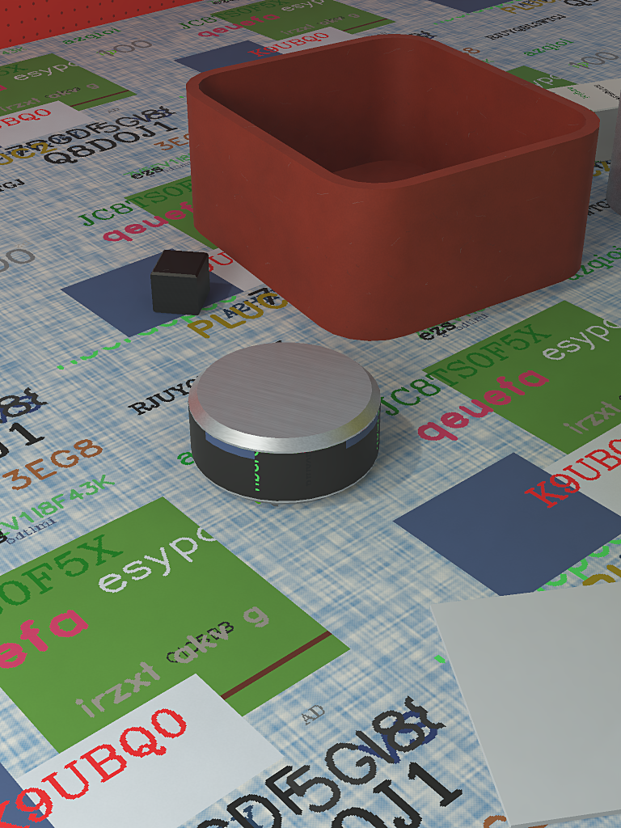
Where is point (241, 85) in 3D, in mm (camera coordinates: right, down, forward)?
(-41, -196, 765)

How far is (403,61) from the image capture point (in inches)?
31.98

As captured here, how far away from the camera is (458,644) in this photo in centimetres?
48.0

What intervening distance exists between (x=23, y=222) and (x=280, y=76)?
0.179 m

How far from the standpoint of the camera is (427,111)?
2.685 ft

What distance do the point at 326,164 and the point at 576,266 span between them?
191 millimetres

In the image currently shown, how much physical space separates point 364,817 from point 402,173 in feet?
1.662

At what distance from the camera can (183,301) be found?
68.3 cm

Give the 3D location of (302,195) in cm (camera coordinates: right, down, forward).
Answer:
(-0.4, -11.1, 65.1)

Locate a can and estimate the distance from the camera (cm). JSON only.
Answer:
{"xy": [285, 423], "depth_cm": 54.3}

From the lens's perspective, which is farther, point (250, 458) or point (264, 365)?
point (264, 365)

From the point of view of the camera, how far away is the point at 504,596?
502 millimetres

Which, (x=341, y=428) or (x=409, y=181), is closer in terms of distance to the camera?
(x=341, y=428)

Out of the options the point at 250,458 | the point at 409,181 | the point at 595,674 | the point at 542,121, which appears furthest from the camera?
the point at 542,121

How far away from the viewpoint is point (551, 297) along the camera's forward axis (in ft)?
2.308

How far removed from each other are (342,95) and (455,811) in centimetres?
51.1

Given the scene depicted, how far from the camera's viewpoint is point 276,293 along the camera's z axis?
0.708 metres

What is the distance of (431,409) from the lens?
61.4 centimetres
